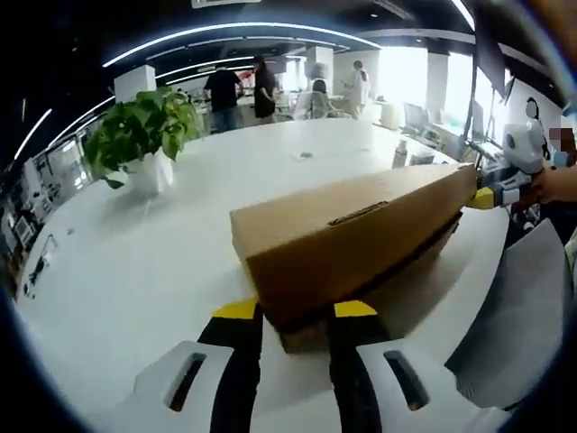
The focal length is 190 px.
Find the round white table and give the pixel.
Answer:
(135, 271)

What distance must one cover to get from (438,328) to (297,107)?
2756 millimetres

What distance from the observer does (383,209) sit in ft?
0.327

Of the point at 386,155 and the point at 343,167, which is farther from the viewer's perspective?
the point at 386,155

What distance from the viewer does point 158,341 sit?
0.155 m

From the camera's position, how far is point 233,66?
4.316m

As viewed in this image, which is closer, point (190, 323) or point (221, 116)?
point (190, 323)

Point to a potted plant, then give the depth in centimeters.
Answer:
(144, 134), 31.0 centimeters

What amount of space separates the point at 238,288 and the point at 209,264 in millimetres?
66

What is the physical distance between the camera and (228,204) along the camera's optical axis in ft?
1.266

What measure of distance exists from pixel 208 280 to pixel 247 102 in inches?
124.25

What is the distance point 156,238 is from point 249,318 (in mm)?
334

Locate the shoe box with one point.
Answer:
[352, 239]

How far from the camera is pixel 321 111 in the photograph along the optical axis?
8.932 ft

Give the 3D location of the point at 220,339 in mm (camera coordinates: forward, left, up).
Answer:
(65, 33, -54)

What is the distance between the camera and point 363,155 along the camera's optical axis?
596mm

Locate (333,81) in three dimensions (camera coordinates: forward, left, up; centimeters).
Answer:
(467.5, -114.2, 404.6)

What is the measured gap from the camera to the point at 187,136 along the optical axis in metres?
0.472

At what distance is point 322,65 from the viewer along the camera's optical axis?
295.9 centimetres

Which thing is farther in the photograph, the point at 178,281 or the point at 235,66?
the point at 235,66
